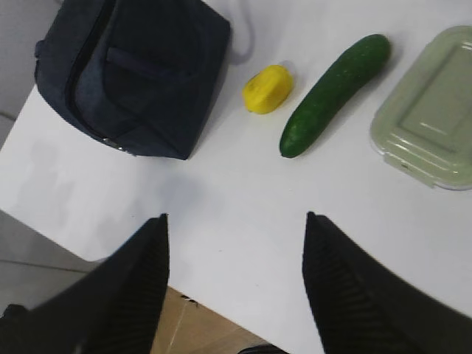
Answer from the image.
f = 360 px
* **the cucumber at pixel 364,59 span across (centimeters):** 3.8
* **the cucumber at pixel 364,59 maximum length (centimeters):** 16.9
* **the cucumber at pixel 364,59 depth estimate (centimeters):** 39.3
